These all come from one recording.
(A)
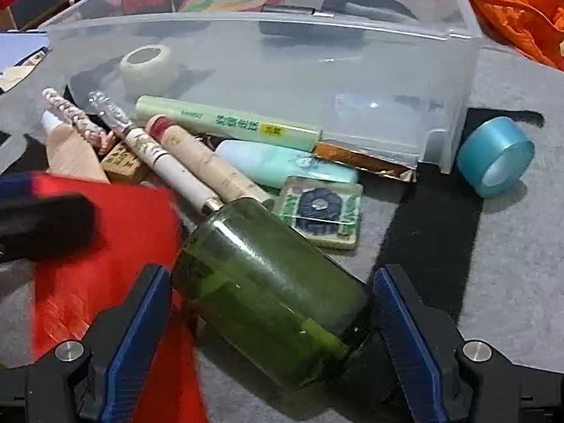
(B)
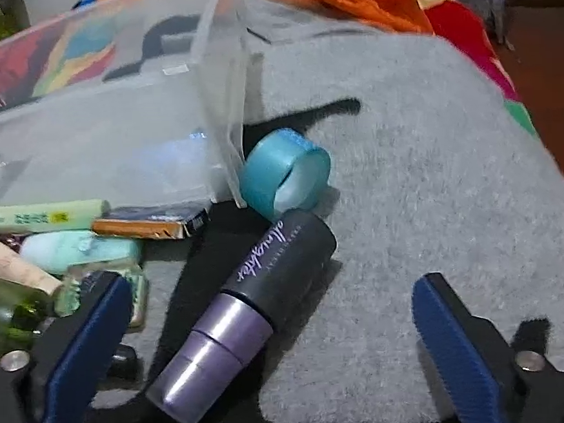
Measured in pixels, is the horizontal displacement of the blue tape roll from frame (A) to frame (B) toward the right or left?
Left
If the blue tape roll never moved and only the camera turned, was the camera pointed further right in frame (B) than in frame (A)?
Yes
